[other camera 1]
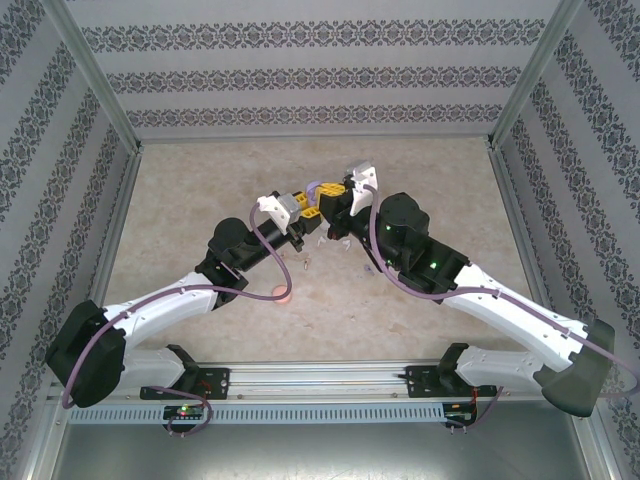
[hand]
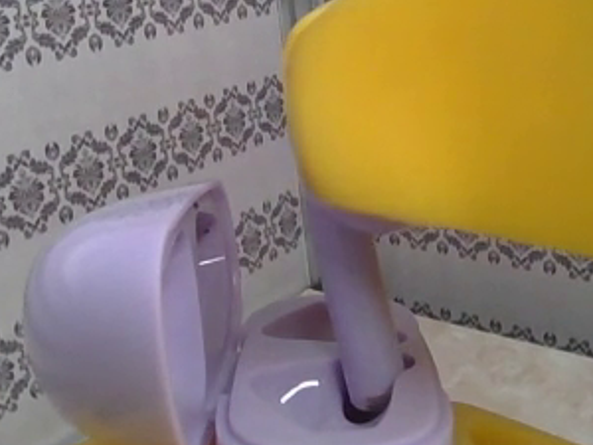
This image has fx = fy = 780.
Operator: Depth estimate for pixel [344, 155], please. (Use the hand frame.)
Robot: 0.064 m
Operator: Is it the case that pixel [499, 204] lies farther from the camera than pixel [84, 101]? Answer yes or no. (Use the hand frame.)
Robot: no
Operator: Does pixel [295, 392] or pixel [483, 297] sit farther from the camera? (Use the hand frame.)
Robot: pixel [483, 297]
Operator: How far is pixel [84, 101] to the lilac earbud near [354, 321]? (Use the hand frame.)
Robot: 0.625 m
